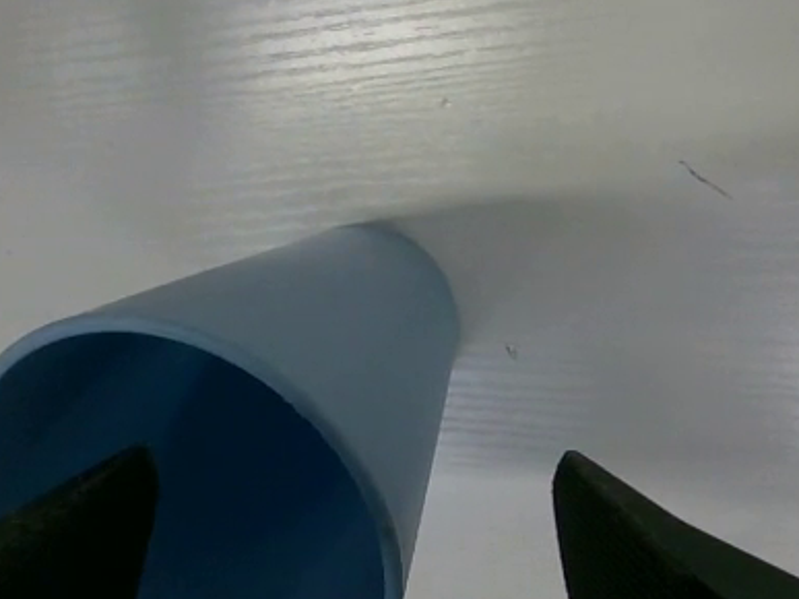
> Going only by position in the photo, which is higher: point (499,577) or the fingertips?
the fingertips
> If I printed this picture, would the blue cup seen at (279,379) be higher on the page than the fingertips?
yes
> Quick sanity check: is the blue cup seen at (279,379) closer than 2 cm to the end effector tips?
no
